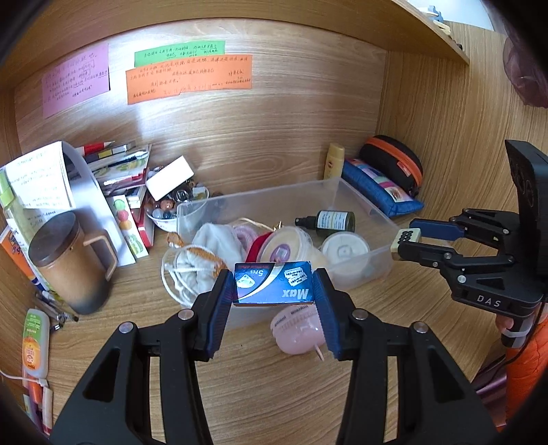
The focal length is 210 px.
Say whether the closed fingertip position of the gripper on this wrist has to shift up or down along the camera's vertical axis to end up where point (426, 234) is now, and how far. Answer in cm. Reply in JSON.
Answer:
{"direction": "up", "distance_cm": 2.1}

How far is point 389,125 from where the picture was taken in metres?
0.402

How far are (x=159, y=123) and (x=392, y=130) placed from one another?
47.7 centimetres

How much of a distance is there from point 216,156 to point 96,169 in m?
0.210

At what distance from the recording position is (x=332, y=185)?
13.21 inches

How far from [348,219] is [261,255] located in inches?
5.18

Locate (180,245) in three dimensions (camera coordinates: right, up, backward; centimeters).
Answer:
(-8.6, -2.2, -17.8)

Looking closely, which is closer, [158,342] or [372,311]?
[158,342]

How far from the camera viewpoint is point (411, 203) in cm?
34.5

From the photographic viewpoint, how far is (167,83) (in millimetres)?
243

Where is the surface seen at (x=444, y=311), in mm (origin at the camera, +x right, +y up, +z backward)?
(245, -130, -207)

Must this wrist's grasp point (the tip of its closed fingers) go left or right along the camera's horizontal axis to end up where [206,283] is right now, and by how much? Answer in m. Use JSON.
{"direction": "left", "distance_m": 0.053}

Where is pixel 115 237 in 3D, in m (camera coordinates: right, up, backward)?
(-0.219, -0.023, -0.231)

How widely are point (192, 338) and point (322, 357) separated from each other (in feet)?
0.548

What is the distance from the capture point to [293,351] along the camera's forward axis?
0.546ft

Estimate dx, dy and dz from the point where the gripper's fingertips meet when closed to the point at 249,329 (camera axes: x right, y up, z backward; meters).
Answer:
(-0.027, -0.083, -0.078)

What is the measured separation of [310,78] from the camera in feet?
1.068

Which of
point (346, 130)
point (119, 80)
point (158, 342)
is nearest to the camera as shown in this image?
point (158, 342)

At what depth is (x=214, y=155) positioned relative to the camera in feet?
1.152

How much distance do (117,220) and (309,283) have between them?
259 mm

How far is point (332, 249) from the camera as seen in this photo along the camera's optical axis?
25.5 centimetres

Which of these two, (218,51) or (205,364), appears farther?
(218,51)

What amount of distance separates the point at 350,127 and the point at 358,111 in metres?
0.044

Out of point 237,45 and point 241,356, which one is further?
point 237,45

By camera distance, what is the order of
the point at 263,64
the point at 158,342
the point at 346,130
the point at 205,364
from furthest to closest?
the point at 346,130 → the point at 263,64 → the point at 205,364 → the point at 158,342

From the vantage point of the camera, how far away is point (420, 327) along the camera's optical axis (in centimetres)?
6.1

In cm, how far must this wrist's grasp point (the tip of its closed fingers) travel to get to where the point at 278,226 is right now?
21.2
